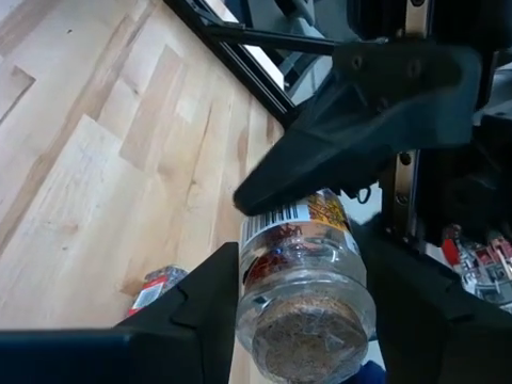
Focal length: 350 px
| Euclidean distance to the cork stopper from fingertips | 0.033 meters. |
